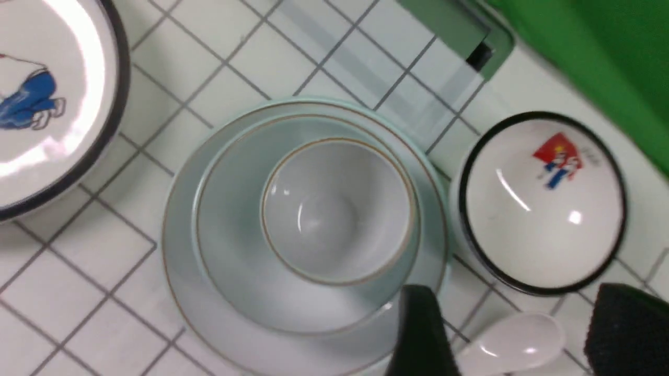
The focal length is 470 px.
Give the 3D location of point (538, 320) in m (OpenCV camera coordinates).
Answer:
(0.122, 0.078, 0.300)

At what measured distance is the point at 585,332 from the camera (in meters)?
0.330

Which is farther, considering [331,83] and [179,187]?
[331,83]

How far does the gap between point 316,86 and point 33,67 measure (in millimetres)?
169

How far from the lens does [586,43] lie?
0.321 meters

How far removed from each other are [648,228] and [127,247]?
0.359 meters

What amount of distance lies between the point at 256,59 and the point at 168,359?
0.194 m

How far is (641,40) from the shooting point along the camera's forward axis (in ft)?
0.980

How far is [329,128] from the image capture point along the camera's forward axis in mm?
288

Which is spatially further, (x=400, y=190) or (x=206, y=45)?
(x=206, y=45)

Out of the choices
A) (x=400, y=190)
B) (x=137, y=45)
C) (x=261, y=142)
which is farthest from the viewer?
(x=137, y=45)

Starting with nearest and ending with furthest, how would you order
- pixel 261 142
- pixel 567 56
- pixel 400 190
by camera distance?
pixel 400 190 → pixel 261 142 → pixel 567 56

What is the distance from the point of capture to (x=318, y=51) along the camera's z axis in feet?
1.042

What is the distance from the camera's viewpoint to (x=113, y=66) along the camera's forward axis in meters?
0.274

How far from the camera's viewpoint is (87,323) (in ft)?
0.904

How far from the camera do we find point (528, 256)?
0.296 m

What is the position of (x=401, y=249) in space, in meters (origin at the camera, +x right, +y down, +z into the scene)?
(0.026, 0.024, 0.218)

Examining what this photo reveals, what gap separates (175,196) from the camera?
0.286 meters

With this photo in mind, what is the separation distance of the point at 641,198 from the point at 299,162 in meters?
0.271

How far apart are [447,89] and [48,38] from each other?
253 mm

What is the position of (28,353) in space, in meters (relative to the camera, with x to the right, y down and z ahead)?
(-0.179, 0.089, 0.268)

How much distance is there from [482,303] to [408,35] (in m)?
0.191
